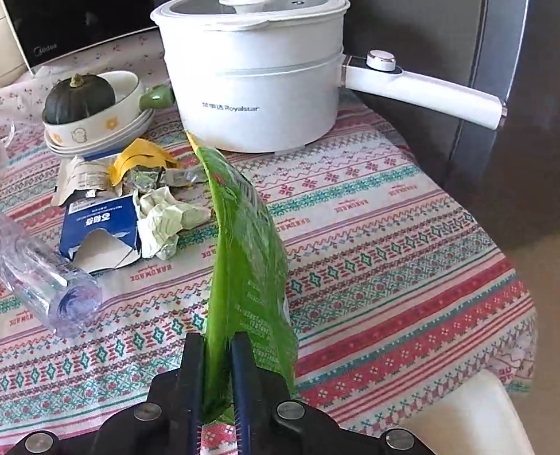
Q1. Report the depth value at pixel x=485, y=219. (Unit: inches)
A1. 21.0

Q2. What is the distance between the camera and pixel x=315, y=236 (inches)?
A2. 13.4

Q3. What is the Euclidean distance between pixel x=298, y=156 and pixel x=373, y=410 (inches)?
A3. 11.8

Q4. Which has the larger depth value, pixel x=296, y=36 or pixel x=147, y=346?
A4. pixel x=296, y=36

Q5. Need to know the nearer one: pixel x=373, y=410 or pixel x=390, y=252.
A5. pixel x=373, y=410

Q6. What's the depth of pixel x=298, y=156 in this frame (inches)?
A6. 16.9

